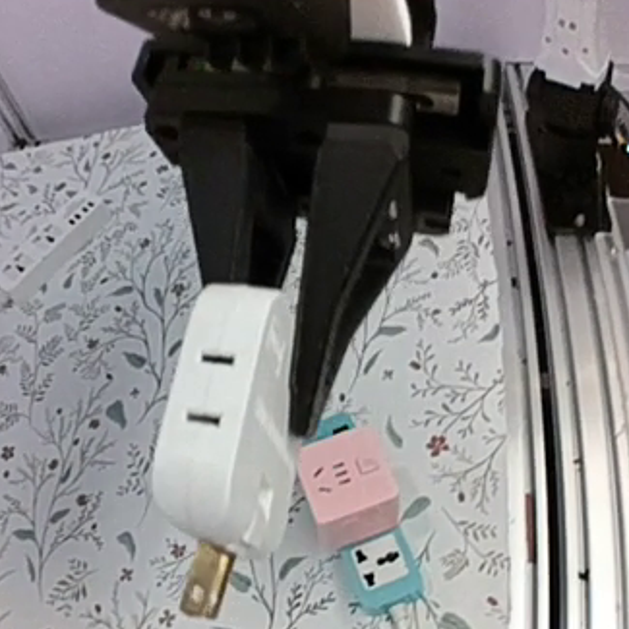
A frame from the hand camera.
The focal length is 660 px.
Would the pink cube plug at (351, 490) go between two walls 100 mm apart? Answer in JSON.
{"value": true}

